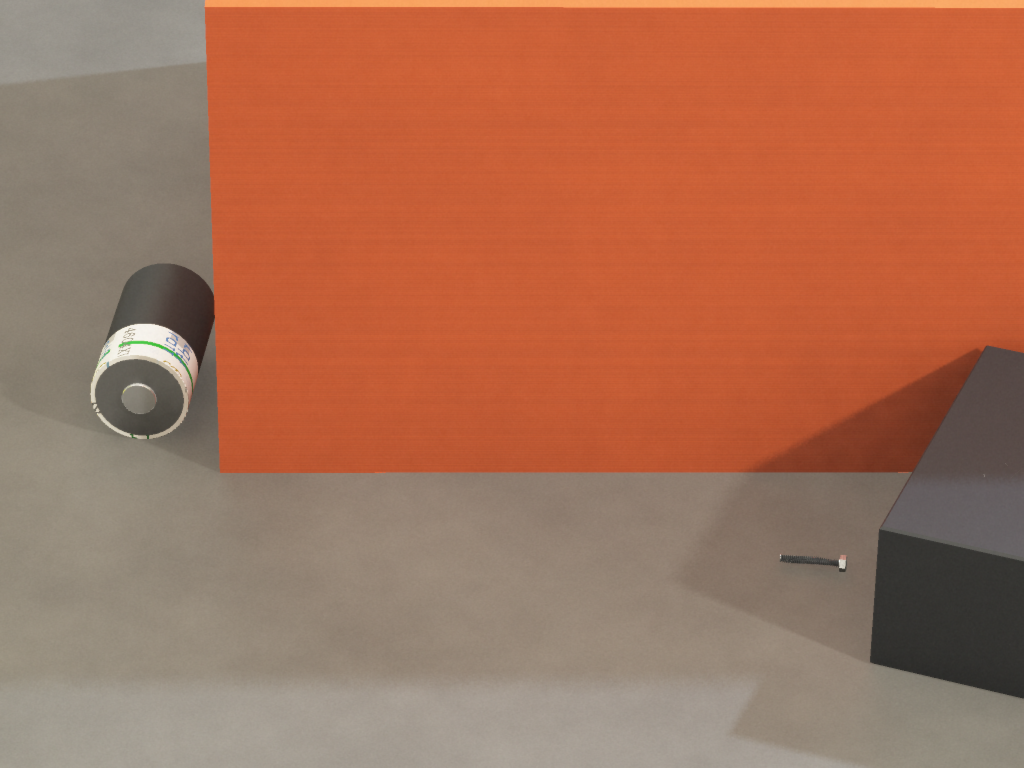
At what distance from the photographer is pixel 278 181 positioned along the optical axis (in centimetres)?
128.2

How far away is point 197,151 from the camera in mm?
1527

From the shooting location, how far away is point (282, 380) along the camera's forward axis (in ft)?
4.332

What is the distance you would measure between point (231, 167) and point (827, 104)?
0.187 m

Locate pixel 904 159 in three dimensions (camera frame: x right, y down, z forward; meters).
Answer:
(0.123, -0.071, 1.282)

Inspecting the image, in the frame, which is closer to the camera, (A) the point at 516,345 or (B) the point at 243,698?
(B) the point at 243,698

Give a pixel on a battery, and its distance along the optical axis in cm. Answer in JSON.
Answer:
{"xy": [153, 351], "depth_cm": 134.1}

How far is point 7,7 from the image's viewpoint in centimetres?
162.8

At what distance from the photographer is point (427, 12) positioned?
4.108 ft

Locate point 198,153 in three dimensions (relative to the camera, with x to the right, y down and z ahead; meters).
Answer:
(-0.117, -0.086, 1.526)

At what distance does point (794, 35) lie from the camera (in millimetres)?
1258

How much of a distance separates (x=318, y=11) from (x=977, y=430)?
9.54 inches

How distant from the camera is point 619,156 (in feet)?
4.198

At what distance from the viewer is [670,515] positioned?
51.96 inches

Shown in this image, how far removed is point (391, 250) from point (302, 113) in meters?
0.056

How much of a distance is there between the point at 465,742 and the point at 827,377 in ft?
0.634
